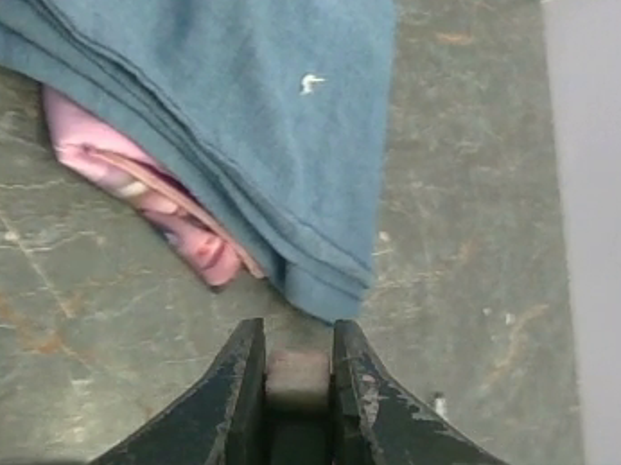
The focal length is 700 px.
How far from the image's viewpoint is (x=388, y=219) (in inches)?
17.45

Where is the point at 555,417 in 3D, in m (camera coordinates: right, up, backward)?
(0.230, -0.174, -0.654)

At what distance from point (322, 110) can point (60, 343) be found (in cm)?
15.8

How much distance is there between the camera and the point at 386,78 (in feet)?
1.287

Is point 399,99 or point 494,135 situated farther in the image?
point 494,135

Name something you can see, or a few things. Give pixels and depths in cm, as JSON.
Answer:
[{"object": "black pen cap", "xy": [300, 435], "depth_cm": 12.1}]

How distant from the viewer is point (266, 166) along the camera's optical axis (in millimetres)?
289

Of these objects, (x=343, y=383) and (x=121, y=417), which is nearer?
(x=343, y=383)

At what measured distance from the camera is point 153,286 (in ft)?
0.922

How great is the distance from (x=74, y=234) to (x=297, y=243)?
0.095 meters

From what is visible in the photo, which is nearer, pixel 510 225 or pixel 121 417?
pixel 121 417

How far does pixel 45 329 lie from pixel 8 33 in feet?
0.324

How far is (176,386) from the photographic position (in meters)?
0.283

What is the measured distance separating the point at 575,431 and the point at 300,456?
651mm

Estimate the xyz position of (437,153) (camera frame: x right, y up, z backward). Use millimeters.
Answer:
(93, 58, -516)

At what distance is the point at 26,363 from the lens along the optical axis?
232 mm

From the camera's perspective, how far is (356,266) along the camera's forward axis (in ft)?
1.130

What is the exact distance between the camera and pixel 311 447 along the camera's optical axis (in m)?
0.122
